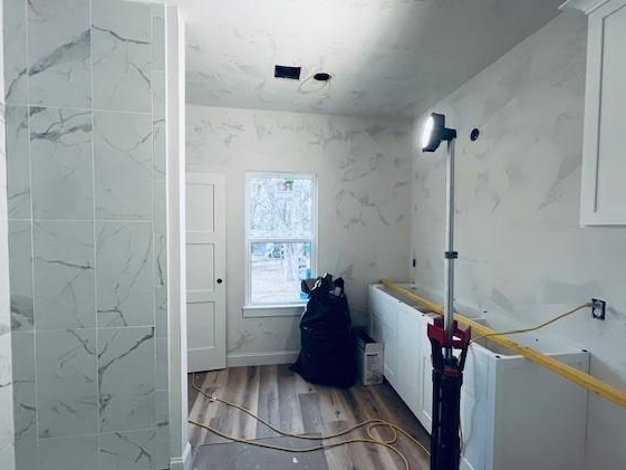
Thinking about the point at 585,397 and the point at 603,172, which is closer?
the point at 603,172

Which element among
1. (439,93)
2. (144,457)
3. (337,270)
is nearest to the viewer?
(144,457)

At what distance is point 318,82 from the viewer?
2.40 metres

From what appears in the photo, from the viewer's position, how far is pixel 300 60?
82.7 inches

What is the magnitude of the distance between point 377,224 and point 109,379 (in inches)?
98.0

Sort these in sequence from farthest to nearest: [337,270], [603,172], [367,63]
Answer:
[337,270], [367,63], [603,172]

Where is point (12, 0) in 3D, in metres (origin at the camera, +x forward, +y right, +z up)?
(1.46, -1.36, 1.06)

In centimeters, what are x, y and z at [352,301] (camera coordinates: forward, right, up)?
(317, 40, -68)

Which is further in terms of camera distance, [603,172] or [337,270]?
[337,270]

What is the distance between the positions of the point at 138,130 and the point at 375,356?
2373 mm

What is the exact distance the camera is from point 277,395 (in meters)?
2.52

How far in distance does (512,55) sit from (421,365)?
2006 mm

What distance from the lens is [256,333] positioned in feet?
9.98

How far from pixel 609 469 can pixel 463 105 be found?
2.26 metres

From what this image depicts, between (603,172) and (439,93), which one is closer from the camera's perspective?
(603,172)

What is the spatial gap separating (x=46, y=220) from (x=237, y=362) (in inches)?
80.9

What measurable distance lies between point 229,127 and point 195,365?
2.22m

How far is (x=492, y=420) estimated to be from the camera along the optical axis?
140 cm

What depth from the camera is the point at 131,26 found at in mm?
1549

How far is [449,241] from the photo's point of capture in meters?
1.52

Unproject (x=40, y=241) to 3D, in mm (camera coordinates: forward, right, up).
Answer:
(1504, -1286, -34)

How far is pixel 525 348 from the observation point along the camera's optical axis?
1.41 metres

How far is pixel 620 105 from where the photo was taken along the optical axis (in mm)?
1070
